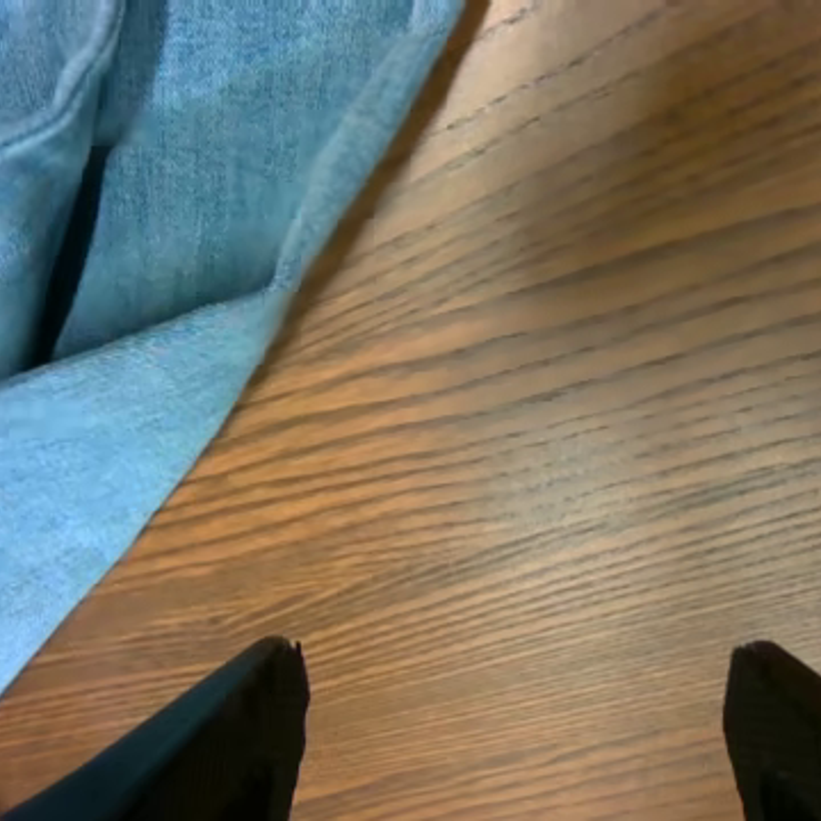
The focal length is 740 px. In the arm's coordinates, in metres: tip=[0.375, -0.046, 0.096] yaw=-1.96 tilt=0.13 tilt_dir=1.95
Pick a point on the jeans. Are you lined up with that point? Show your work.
Jeans: at (80, 163)
Where the gripper would land: (554, 344)
Gap right in the image ≈ -0.112 m
Gap up in the image ≈ 0.042 m
Image right, in the arm's axes = (cos(yaw), sin(yaw)) = (cos(-1.96), sin(-1.96)) = (-0.379, -0.925)
Image up, in the arm's axes = (-sin(yaw), cos(yaw)) = (0.925, -0.379)
Move = gap right × image right + gap up × image up = -0.112 × (-0.379, -0.925) + 0.042 × (0.925, -0.379) = (0.081, 0.088) m
Goal = tip + move = (0.375, -0.046) + (0.081, 0.088) = (0.456, 0.042) m
Length of the move = √(0.081² + 0.088²) = 0.120 m
Lined up (within 0.02 m)? 0.120 ≥ 0.02, so no
